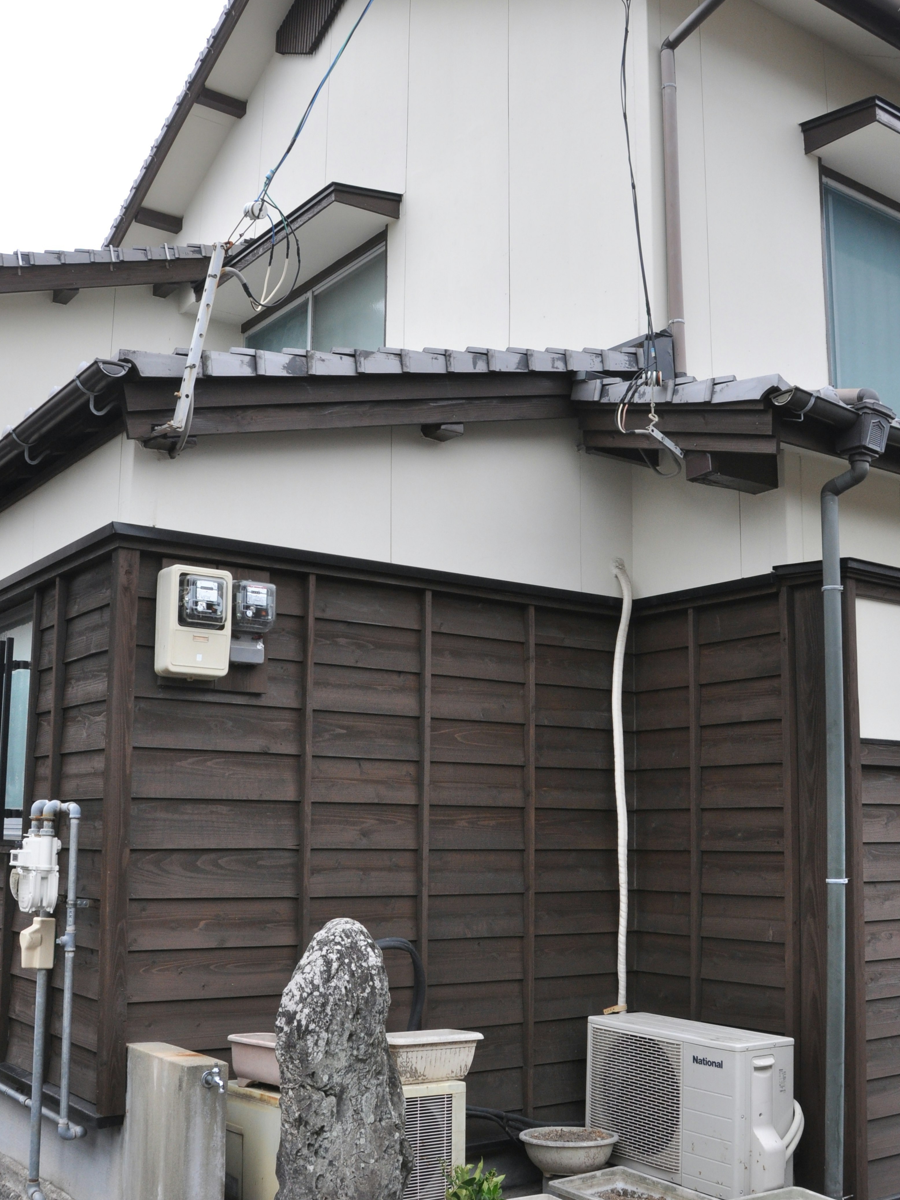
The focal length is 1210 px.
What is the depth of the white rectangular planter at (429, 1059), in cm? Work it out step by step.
Opposite edges: (388, 1046), (483, 1037)
Physical size ≈ 39.0 cm
Apparent size = √((483 - 388)² + (1046 - 1037)²) = 95 px
Depth = focal length × physical size / apparent size = 1210 × 39.0 / 95 = 496.7 cm
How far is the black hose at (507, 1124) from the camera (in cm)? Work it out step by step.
Opposite edges: (465, 1108), (539, 1123)
Physical size ≈ 35.5 cm
Apparent size = √((539 - 465)² + (1123 - 1108)²) = 76 px
Depth = focal length × physical size / apparent size = 1210 × 35.5 / 76 = 565.2 cm
